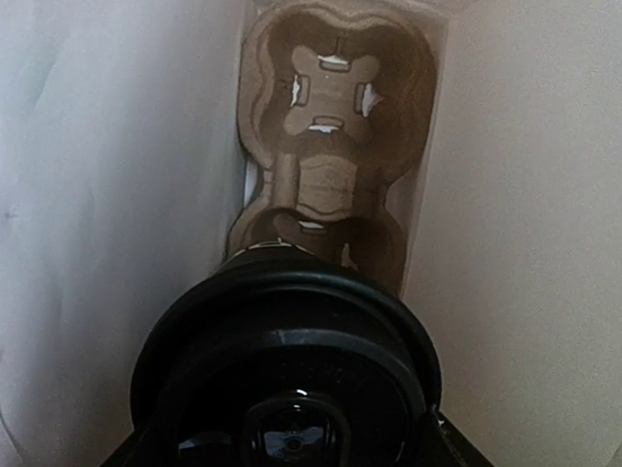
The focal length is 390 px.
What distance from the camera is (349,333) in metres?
0.08

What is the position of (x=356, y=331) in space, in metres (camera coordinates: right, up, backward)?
(0.010, -0.021, -0.083)

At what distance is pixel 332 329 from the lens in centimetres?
8.1

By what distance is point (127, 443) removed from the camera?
7.2 cm

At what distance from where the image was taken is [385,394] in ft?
0.28

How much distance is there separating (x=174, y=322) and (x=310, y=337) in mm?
34

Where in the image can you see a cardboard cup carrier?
(330, 119)

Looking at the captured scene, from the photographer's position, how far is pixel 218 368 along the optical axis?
7.8cm

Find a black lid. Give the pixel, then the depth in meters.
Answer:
[292,390], 0.082 meters

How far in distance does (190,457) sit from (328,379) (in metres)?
0.04

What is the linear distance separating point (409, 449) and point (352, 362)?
0.03 meters

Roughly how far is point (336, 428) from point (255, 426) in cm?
1.9

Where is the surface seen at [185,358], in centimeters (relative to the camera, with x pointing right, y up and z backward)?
(-2.8, -2.8, -8.0)

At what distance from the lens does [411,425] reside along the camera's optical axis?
0.09 m

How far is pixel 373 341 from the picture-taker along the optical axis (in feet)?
0.27

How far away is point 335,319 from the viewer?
0.277 feet
